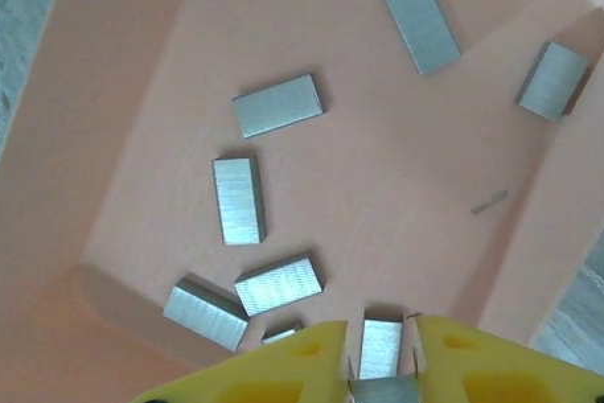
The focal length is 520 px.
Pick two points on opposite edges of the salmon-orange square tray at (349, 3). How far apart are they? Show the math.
Actual size ≈ 13.2 cm
Edges: (36, 59), (589, 246)
Apparent size = √((589 - 36)² + (246 - 59)²) = 584 px
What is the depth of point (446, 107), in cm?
15.3
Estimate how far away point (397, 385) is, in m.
0.090
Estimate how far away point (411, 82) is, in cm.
15.3
